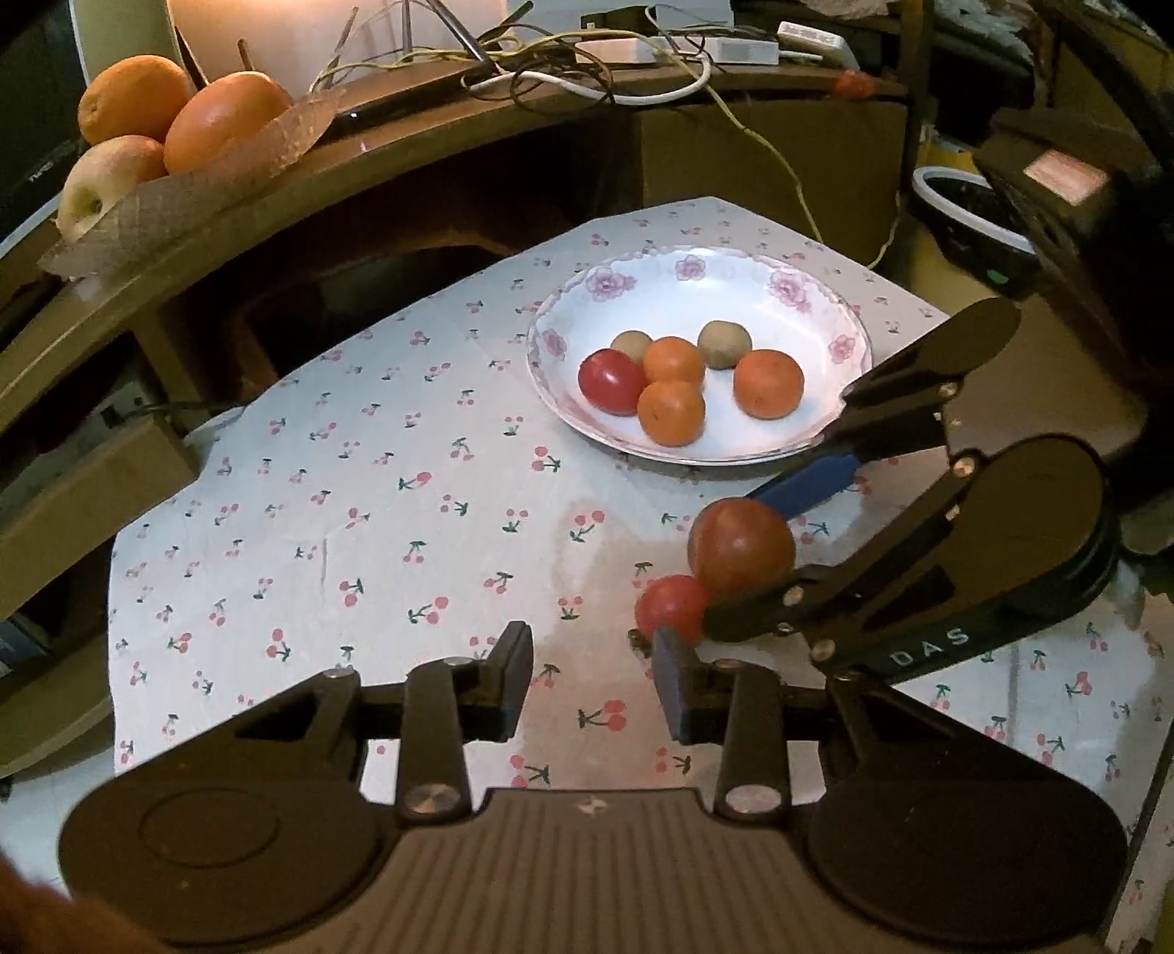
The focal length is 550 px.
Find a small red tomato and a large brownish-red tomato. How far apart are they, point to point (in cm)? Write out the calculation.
Small red tomato: at (672, 605), depth ≈ 19.4 cm
Large brownish-red tomato: at (742, 547), depth ≈ 18.9 cm
Gap across the image ≈ 3.2 cm
Depth gap = 19.4 - 18.9 = 0.5 cm
Straight-line distance = sqrt(gap across the image^2 + depth gap^2) = sqrt(3.2^2 + 0.5^2) = 3.2 cm
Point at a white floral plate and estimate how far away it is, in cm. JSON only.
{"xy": [851, 344], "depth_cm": 26.1}
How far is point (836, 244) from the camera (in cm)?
55.8
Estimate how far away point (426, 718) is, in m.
0.081
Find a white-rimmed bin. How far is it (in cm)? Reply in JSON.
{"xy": [954, 205], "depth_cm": 46.1}
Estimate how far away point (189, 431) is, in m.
0.315
